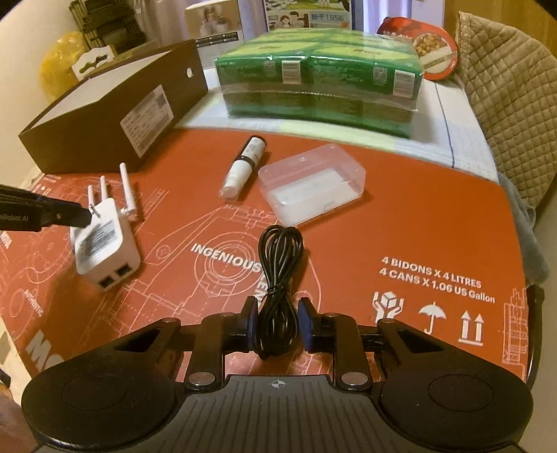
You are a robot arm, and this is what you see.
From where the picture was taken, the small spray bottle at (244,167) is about 0.254 metres away.
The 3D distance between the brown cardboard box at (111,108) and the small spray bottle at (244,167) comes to 0.191 metres.
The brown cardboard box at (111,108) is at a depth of 0.240 metres.
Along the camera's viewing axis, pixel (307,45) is 0.279 metres out.
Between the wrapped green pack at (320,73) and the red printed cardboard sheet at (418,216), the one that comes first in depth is the red printed cardboard sheet.
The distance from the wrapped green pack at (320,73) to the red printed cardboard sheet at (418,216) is 0.194 metres.
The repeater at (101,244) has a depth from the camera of 0.191 metres.
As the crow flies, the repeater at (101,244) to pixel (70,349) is 0.108 metres.
